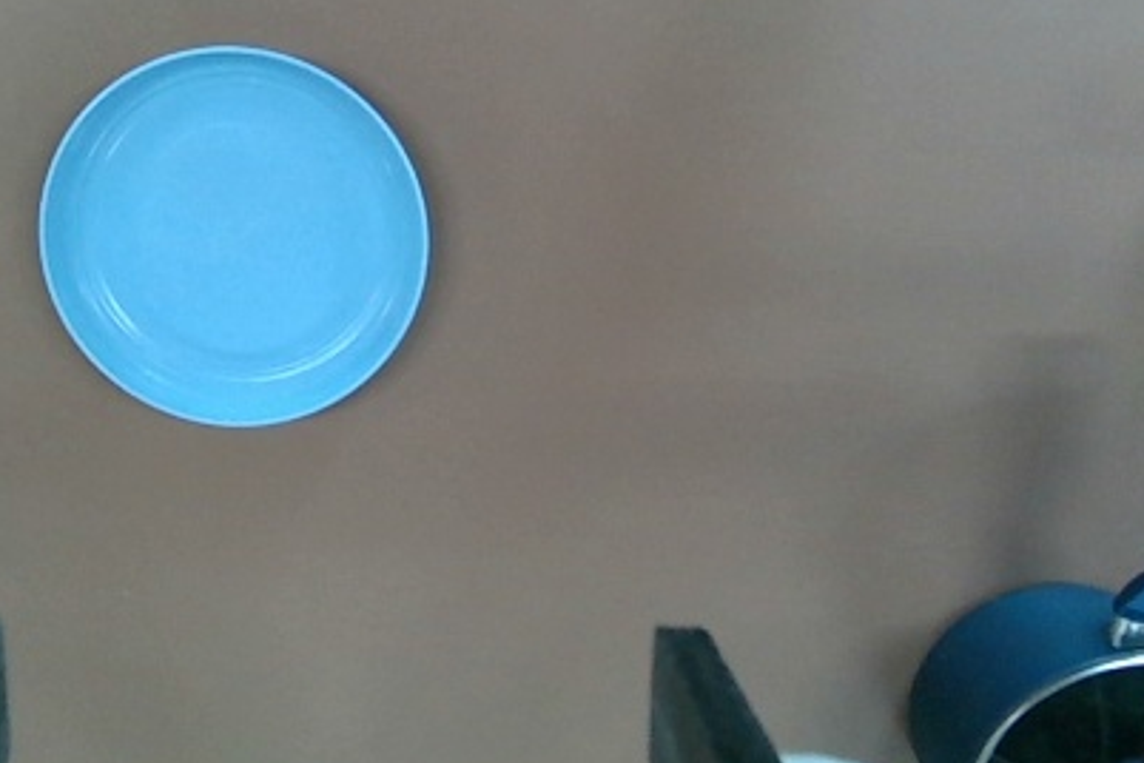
### Where along the depth axis is the saucepan @ (1065,704), counting from the camera? Measure in inches.
~22.3in

### Check whether the blue plate @ (237,220) measures more than 20in from side to side. Answer yes or no.
no

### How much distance separates the camera from the blue plate @ (237,220)? Measure in inches.
~23.0in

### distance from the saucepan @ (1065,704) to the blue plate @ (237,220)? Measure in inches.
~19.7in

